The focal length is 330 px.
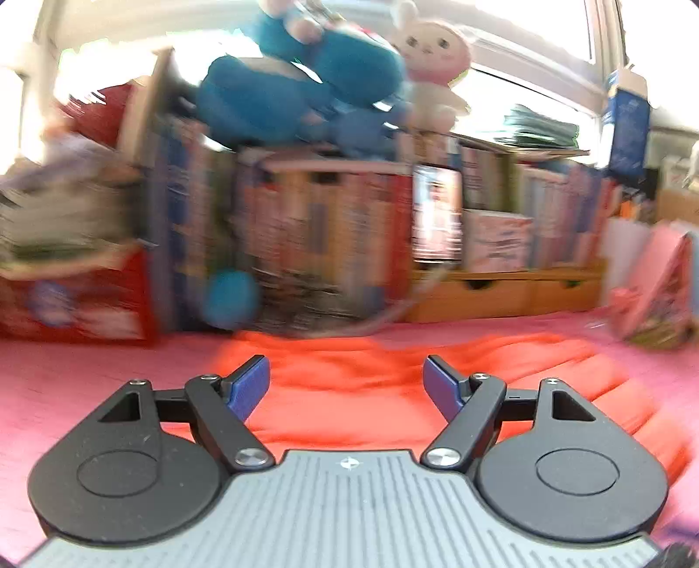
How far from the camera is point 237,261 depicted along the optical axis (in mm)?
410

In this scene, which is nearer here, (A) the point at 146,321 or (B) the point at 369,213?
(A) the point at 146,321

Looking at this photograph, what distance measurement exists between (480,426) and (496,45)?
2.431 feet

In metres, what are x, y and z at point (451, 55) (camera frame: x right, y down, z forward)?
(0.167, -0.371, 0.417)

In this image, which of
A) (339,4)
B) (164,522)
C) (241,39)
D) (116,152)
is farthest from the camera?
(339,4)

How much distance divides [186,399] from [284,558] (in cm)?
6.3

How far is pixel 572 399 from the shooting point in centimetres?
7.1

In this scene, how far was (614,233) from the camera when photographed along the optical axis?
516 millimetres

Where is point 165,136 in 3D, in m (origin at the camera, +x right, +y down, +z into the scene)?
(-0.217, -0.175, 0.314)

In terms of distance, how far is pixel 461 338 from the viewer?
0.430 m

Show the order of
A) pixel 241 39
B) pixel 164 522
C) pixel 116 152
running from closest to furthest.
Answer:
1. pixel 164 522
2. pixel 116 152
3. pixel 241 39

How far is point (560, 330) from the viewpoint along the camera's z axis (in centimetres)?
45.4

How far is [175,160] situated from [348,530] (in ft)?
1.322

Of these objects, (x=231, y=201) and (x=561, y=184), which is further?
(x=561, y=184)

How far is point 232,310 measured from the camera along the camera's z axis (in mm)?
388

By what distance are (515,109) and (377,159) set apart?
34.3 centimetres

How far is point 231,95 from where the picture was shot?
1.084ft

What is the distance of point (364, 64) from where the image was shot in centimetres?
36.0

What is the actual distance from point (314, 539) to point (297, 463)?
19 millimetres

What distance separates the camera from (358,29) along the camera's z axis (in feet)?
1.100

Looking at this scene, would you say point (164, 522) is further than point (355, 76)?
No

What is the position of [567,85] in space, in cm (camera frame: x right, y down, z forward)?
(53.1, -48.2, 54.8)

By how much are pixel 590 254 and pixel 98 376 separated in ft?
2.839
